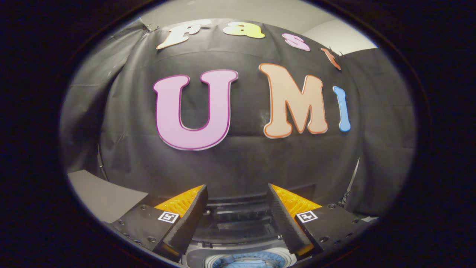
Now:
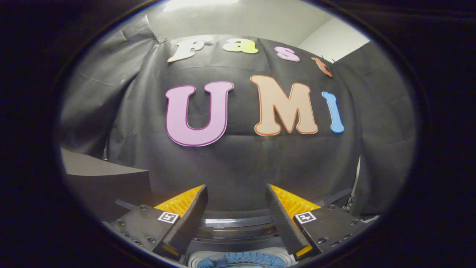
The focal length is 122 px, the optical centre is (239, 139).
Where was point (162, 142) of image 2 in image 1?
[156, 146]
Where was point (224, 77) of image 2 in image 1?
[226, 64]
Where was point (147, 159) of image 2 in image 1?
[141, 164]
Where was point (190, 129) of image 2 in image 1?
[185, 130]
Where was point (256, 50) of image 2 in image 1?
[262, 34]
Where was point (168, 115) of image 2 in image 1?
[158, 112]
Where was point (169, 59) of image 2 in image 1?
[158, 46]
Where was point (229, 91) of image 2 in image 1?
[232, 82]
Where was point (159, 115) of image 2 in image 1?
[148, 114]
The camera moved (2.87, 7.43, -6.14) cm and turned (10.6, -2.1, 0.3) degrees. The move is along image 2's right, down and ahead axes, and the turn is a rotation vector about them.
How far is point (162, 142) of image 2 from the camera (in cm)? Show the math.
Match in image 1: (156, 146)
Lens distortion: too large to triangulate
Depth by eye ≈ 39.6 cm
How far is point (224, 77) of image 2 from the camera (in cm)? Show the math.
Match in image 1: (226, 64)
Lens distortion: too large to triangulate
Depth by eye ≈ 46.7 cm
